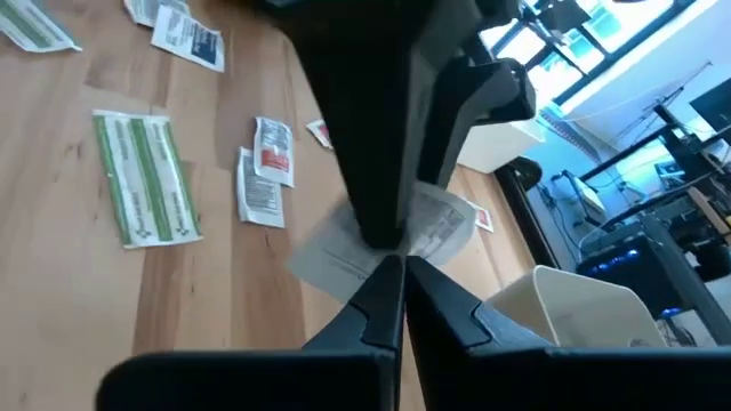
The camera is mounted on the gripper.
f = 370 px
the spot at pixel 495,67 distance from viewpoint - 13.3 cm
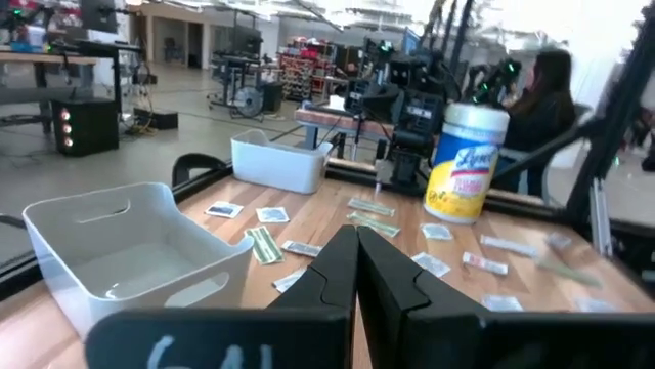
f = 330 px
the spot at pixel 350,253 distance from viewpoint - 8.3 cm
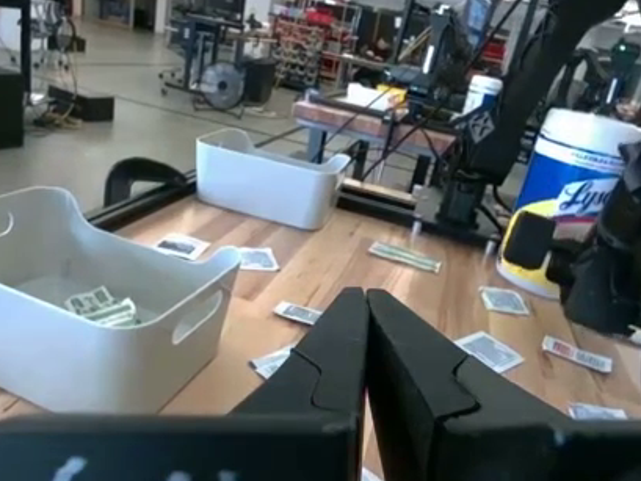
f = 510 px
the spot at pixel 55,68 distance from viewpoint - 409.3 cm
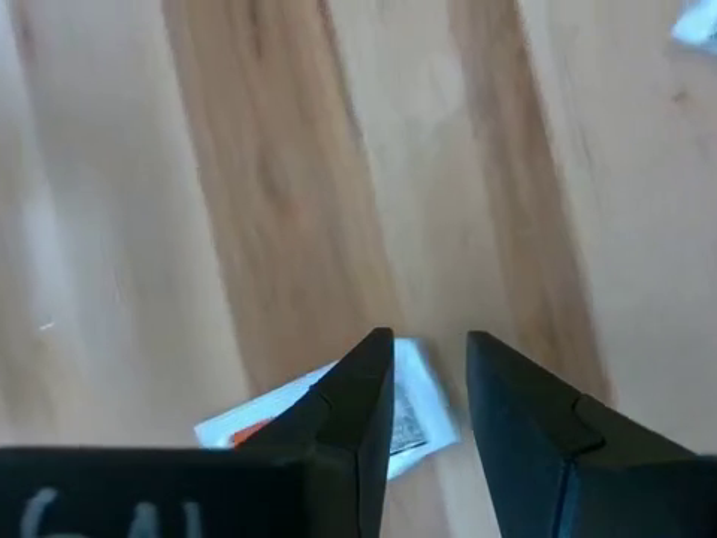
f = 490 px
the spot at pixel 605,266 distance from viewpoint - 10.9 cm
